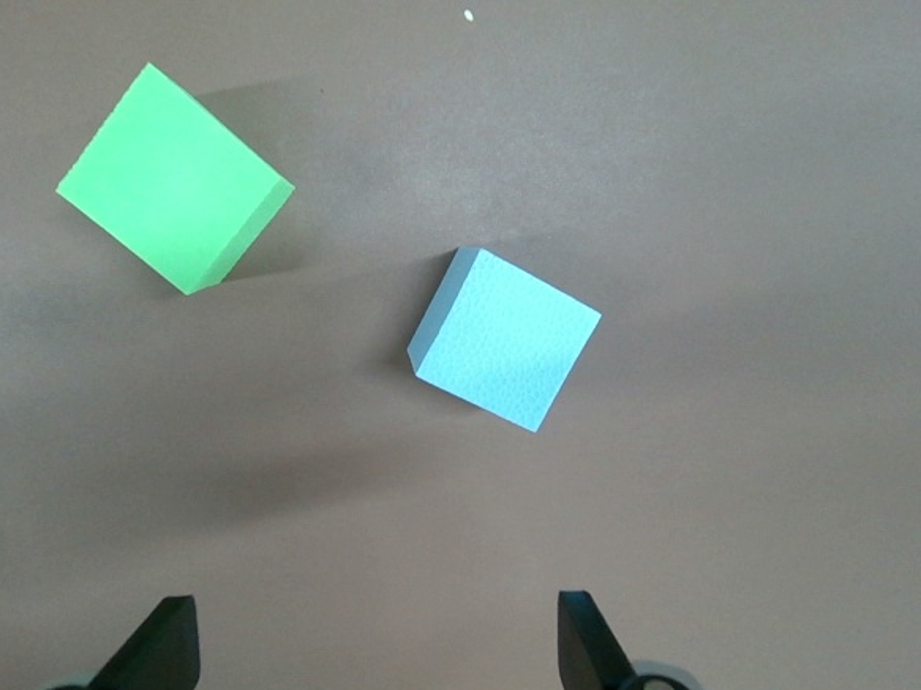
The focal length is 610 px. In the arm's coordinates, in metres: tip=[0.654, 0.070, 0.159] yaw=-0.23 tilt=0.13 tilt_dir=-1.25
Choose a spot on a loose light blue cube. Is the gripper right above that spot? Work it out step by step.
Loose light blue cube: at (507, 340)
Where the gripper would land: (374, 426)
Offset right in the picture ≈ 0.057 m
Offset up in the picture ≈ 0.053 m
Picture right, in the arm's axes = (cos(yaw), sin(yaw)) = (cos(-0.23), sin(-0.23)) = (0.974, -0.228)
Picture up, in the arm's axes = (-sin(yaw), cos(yaw)) = (0.228, 0.974)
Move = offset right × picture right + offset up × picture up = 0.057 × (0.974, -0.228) + 0.053 × (0.228, 0.974) = (0.068, 0.039) m
Goal = tip + move = (0.654, 0.070) + (0.068, 0.039) = (0.722, 0.109) m
Length of the move = √(0.068² + 0.039²) = 0.078 m
Lined up (within 0.02 m)? 0.078 ≥ 0.02, so no
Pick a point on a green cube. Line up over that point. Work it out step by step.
Green cube: at (172, 177)
Where the gripper would land: (374, 426)
Offset right in the picture ≈ -0.073 m
Offset up in the picture ≈ 0.120 m
Picture right, in the arm's axes = (cos(yaw), sin(yaw)) = (cos(-0.23), sin(-0.23)) = (0.974, -0.228)
Picture up, in the arm's axes = (-sin(yaw), cos(yaw)) = (0.228, 0.974)
Move = offset right × picture right + offset up × picture up = -0.073 × (0.974, -0.228) + 0.120 × (0.228, 0.974) = (-0.044, 0.134) m
Goal = tip + move = (0.654, 0.070) + (-0.044, 0.134) = (0.610, 0.204) m
Length of the move = √((-0.044)² + 0.134²) = 0.141 m
Lined up already (within 0.02 m)? 0.141 ≥ 0.02, so no
